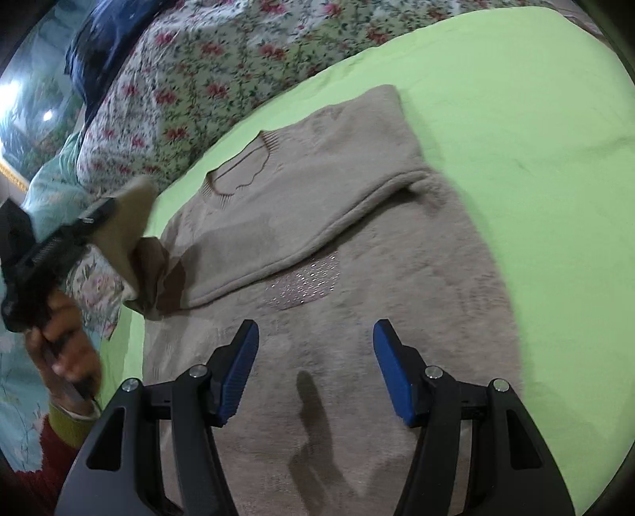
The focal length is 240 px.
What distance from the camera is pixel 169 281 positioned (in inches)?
13.54

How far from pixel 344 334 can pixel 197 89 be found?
531 millimetres

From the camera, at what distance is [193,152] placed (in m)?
0.51

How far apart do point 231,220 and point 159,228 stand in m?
0.32

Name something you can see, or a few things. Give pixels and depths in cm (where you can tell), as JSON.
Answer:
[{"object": "floral quilt", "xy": [222, 76], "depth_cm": 36.0}, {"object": "green sheet", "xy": [516, 131]}]

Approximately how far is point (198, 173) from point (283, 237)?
37.3 centimetres

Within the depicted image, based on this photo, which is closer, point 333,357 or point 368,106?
point 333,357

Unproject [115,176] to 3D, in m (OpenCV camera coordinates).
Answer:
(-0.605, -0.258, 0.529)

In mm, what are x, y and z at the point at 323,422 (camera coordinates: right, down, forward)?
(6, 105, 135)

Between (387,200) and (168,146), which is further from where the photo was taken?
(168,146)

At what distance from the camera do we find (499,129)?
0.468ft

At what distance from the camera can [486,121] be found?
0.15 meters

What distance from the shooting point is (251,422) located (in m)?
0.16

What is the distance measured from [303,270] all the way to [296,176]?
4.89 inches

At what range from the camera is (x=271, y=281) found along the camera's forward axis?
227mm

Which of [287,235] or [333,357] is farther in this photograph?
[287,235]

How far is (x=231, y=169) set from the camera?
0.38m

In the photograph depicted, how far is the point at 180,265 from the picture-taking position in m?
0.34
